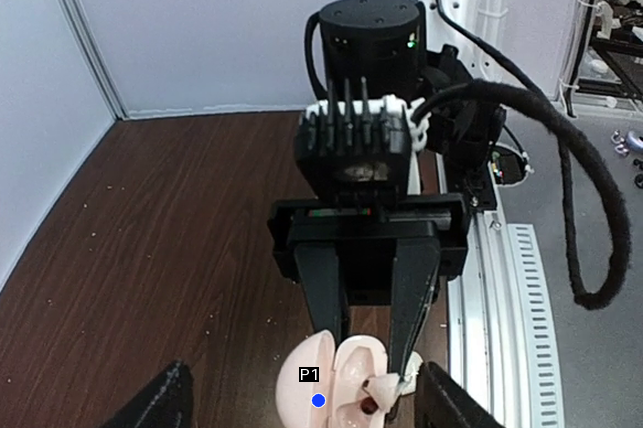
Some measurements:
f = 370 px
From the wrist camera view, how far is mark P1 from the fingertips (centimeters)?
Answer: 3.7 cm
